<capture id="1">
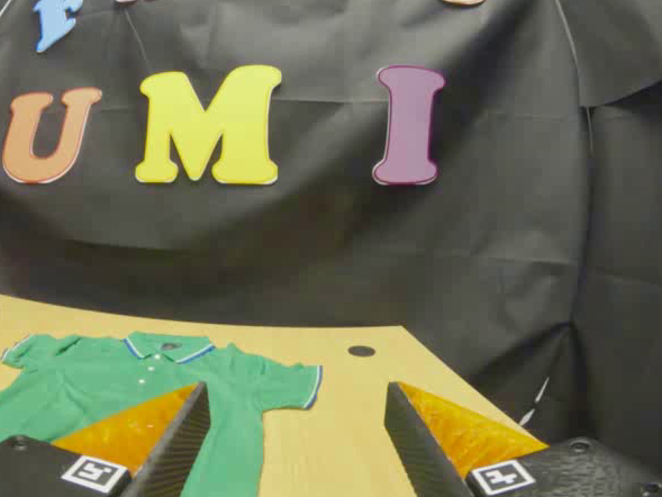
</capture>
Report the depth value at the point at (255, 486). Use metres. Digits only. 0.305
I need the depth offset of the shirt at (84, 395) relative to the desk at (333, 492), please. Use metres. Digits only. 0.089
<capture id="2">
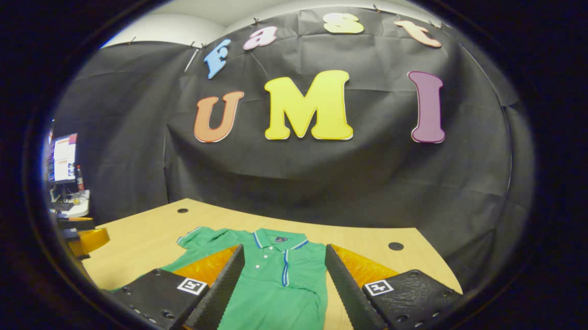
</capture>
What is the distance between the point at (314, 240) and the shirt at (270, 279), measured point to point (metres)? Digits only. 0.229
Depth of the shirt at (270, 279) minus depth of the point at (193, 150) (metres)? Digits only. -0.519
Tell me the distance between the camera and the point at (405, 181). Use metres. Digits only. 0.503
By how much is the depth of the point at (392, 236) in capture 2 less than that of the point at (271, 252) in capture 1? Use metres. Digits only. 0.360
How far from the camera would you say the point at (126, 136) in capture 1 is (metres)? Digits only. 0.761
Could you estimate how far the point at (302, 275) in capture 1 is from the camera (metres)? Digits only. 0.846
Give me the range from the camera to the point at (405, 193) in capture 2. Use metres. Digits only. 0.507
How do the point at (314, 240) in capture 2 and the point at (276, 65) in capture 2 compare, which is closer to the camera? point at (314, 240) in capture 2
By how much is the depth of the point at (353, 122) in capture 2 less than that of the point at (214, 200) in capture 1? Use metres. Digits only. 0.247
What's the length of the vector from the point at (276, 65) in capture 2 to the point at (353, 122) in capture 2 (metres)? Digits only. 0.492
